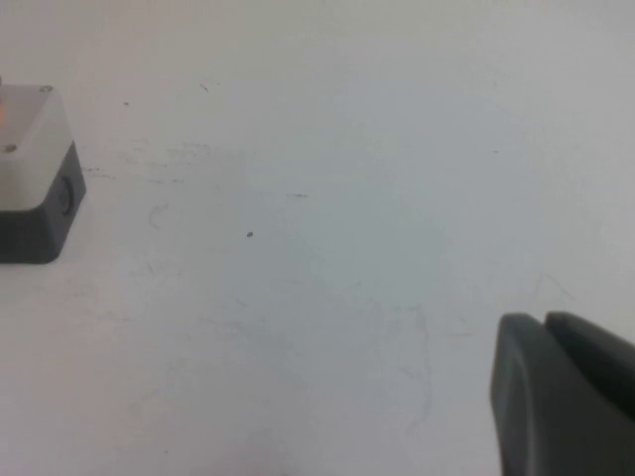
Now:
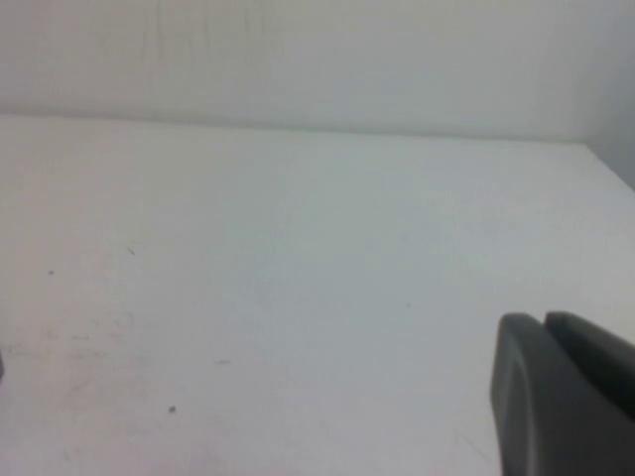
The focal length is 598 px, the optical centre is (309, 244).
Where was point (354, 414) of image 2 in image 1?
[434, 253]
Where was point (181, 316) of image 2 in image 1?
[257, 155]
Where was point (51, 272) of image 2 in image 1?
[127, 108]
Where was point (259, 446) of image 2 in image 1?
[337, 277]
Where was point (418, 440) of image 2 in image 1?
[500, 281]
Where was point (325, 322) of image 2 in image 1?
[406, 167]
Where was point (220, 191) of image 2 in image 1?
[295, 34]
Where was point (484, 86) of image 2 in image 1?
out of view
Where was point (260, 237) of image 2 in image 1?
[337, 81]
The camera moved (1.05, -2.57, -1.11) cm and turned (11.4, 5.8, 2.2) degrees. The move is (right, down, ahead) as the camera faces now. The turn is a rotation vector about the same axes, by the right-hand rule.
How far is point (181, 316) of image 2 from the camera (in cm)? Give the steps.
In image 1: (257, 155)
Lens distortion: small
Corrected for the turn = (257, 155) rotated by (-11.4, -5.8, -2.2) degrees = (195, 278)
Shift in y = 278 - 316 = -38 px
Pixels from centre = 278 - 244 = 34 px
Depth = (focal length * move down - pixels from centre * move ahead) / shift = (598 * (-2.57) - 34 * (-1.11)) / (-38) = (-1536.86 - (-37.74)) / (-38) = -1499.12 / (-38) = 39.5 cm
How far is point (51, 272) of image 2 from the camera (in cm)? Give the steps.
In image 1: (127, 108)
Lens distortion: small
Corrected for the turn = (127, 108) rotated by (-11.4, -5.8, -2.2) degrees = (61, 235)
Shift in y = 235 - 272 = -37 px
Pixels from centre = 235 - 244 = -9 px
Depth = (focal length * move down - pixels from centre * move ahead) / shift = (598 * (-2.57) - (-9) * (-1.11)) / (-37) = (-1536.86 - 9.99) / (-37) = -1546.85 / (-37) = 41.8 cm
